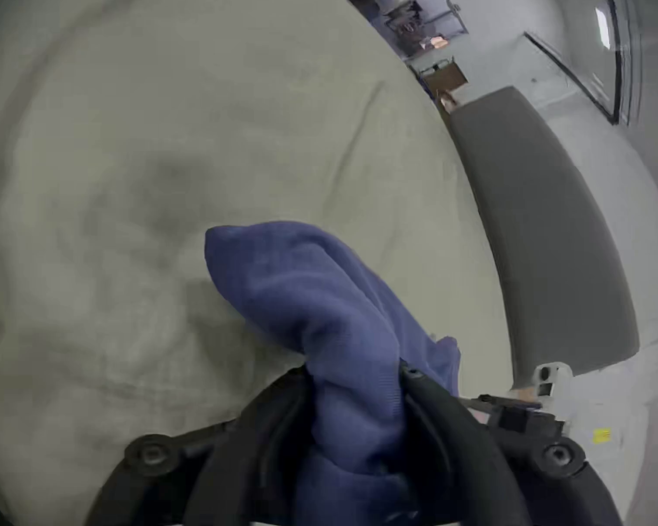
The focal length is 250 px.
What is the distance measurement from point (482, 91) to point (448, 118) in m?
7.45

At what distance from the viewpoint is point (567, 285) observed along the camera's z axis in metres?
0.58

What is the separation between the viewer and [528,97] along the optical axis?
15.256ft

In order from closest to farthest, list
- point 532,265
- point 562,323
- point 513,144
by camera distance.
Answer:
point 562,323
point 532,265
point 513,144

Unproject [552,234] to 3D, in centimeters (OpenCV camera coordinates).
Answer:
(81.0, -9.4, 65.0)

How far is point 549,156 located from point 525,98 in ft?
1.43

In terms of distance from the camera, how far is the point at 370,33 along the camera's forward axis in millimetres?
635

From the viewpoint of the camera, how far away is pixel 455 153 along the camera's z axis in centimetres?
93.8

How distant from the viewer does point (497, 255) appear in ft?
2.64

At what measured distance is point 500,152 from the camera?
879 mm

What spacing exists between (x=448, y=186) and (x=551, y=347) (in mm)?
651

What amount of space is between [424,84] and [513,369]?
5.64 metres

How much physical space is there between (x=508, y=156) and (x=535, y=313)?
0.70m

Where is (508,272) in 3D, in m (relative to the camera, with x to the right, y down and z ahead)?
(0.659, 0.044, 0.754)

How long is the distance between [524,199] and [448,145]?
38.6 cm

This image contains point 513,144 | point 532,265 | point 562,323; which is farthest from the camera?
point 513,144

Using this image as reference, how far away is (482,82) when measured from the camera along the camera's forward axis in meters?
5.20

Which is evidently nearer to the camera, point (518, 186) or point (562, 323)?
point (562, 323)

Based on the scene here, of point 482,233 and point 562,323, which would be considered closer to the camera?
point 562,323

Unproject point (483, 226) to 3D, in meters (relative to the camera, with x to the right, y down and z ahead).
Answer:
(0.623, -0.143, 0.865)

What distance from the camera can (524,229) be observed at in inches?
29.09

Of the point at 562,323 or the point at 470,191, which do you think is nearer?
the point at 562,323

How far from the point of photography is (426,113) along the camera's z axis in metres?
0.73
